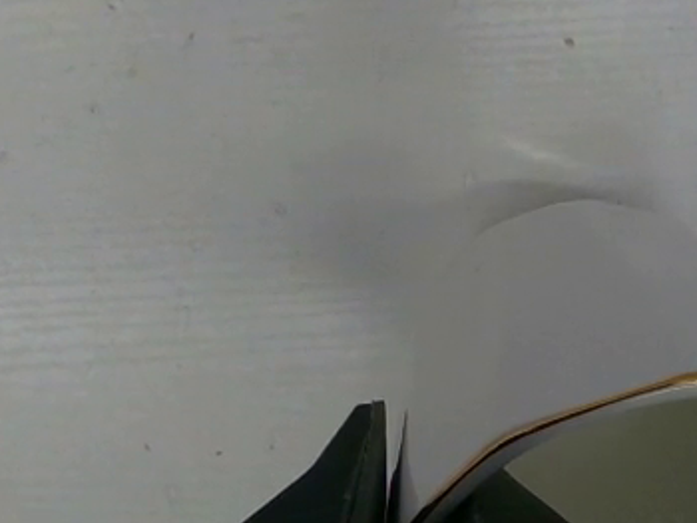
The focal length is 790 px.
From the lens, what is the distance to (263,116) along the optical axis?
7.53 inches

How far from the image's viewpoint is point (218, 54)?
0.187 metres

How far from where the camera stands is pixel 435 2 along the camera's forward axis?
18.1cm

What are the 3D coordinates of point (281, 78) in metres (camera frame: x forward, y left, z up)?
(0.188, 0.015, 0.043)

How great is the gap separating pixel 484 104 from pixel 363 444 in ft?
0.345

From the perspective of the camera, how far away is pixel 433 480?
0.328ft

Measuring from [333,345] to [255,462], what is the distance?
0.043m

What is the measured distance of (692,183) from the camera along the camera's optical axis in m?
0.190

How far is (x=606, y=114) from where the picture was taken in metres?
0.186

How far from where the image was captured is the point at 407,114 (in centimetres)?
18.9

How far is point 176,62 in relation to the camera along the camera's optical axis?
0.619ft

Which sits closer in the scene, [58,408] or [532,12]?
[532,12]

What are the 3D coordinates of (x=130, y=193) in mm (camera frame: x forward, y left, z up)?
(200, 53, 17)

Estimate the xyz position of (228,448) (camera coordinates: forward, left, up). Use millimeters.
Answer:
(221, 33, -52)

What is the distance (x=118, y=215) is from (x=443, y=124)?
84 mm

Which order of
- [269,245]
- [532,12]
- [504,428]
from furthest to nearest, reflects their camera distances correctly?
[269,245], [532,12], [504,428]

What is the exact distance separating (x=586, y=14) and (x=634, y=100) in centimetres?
2.3

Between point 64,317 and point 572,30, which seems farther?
point 64,317

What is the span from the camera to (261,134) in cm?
19.3

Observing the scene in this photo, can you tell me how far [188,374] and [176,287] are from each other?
2.5 cm

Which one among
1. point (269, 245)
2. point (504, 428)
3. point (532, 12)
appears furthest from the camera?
point (269, 245)

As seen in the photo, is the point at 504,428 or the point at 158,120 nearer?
the point at 504,428

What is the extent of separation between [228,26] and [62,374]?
10.3 centimetres
